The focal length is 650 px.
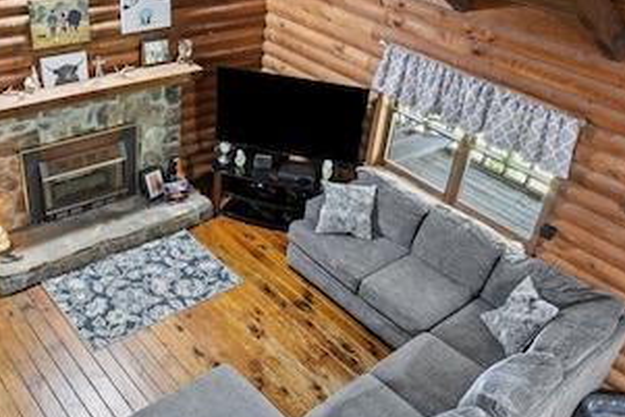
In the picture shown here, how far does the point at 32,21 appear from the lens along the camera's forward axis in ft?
17.2

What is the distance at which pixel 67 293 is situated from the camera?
5484mm

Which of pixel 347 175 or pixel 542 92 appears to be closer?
pixel 542 92

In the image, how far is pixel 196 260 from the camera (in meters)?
6.10

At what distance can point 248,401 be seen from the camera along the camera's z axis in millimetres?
4021

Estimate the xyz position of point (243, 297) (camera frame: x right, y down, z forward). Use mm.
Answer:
(-625, 800, 5725)

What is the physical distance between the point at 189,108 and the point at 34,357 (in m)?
3.18

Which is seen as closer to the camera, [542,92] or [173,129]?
[542,92]

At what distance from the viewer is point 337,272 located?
18.5ft

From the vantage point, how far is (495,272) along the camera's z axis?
536 cm

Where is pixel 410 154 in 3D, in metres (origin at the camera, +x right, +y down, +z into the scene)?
(1.16, -0.65, 8.17)

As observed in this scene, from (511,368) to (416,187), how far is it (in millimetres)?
2638

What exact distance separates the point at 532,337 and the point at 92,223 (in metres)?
4.01

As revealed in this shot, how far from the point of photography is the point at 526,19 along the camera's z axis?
16.6 feet

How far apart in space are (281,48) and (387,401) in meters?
4.27

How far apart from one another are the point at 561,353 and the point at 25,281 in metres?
4.27

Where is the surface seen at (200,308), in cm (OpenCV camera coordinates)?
(-98, 87, 553)

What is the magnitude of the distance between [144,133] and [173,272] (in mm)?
1516

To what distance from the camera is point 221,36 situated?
6813 mm

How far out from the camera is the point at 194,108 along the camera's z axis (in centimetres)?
697

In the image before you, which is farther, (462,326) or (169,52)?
(169,52)
